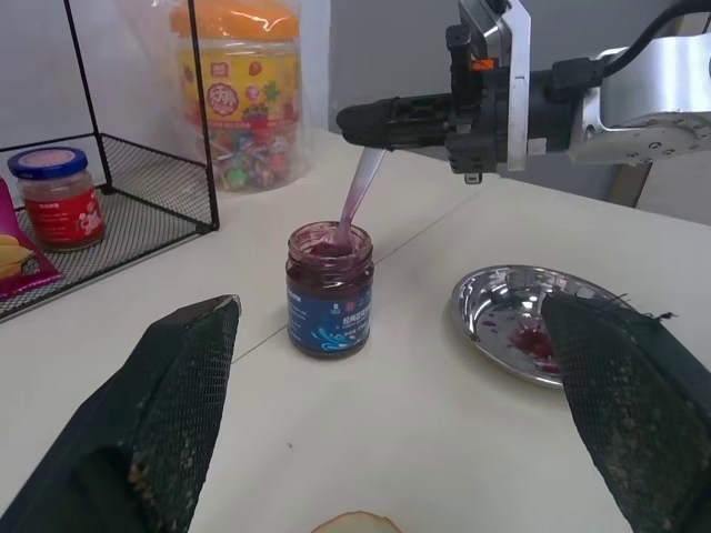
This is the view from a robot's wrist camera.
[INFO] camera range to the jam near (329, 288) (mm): 268
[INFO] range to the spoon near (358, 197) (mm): 280
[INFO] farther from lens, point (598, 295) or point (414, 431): point (598, 295)
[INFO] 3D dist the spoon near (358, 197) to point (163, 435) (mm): 230
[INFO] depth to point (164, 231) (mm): 439
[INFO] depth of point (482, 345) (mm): 286
